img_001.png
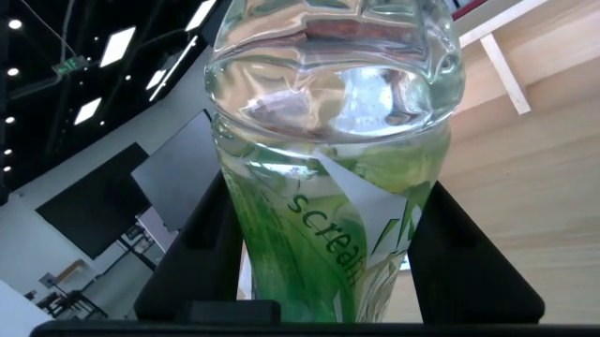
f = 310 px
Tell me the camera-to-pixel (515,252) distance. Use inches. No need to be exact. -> 14
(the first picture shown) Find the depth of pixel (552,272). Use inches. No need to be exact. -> 12
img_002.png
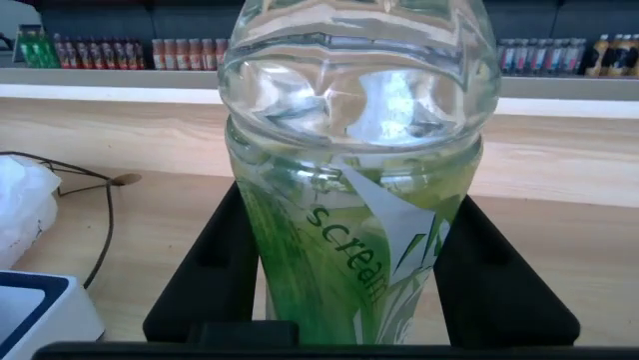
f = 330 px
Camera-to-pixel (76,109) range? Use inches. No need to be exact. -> 22
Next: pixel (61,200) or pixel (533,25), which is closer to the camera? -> pixel (61,200)
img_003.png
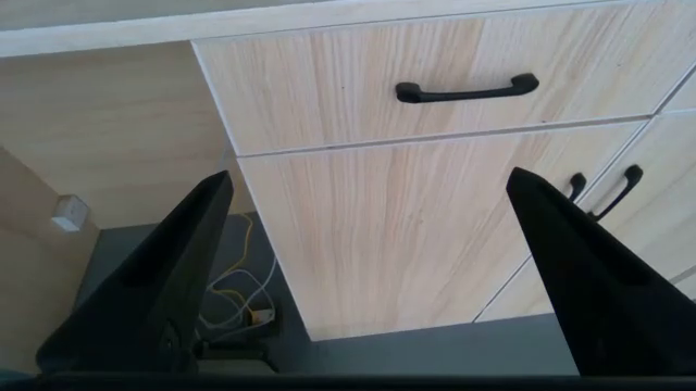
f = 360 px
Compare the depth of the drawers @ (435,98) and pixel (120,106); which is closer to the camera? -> drawers @ (435,98)
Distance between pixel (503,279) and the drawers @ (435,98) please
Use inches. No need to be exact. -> 24
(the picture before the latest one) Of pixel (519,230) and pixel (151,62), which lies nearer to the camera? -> pixel (519,230)
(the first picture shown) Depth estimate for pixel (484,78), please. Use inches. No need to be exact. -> 24
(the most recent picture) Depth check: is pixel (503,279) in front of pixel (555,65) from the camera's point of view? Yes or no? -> no
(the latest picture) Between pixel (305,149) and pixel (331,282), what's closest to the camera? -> pixel (305,149)
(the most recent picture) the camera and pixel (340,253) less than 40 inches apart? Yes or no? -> yes
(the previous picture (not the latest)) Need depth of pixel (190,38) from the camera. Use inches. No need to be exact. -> 69
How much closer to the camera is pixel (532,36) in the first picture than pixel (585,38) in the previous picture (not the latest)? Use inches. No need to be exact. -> 37
